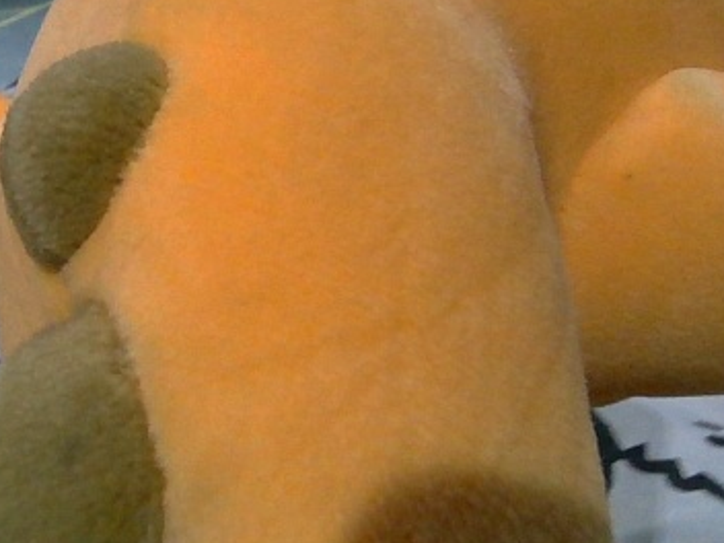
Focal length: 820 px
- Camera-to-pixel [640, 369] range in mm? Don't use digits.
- One hundred thirteen millimetres.
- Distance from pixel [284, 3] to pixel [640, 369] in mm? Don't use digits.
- Sixty-nine millimetres.
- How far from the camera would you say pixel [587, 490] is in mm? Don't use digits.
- Seventy-eight millimetres.
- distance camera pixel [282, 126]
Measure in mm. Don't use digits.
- Sixty-nine millimetres.
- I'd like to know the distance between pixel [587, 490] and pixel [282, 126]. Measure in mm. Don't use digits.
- Forty-three millimetres.
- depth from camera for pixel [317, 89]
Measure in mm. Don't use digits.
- Seventy-one millimetres.
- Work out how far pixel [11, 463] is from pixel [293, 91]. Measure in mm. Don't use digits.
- Thirty-nine millimetres.
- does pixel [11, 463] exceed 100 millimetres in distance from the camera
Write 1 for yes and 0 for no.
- 0
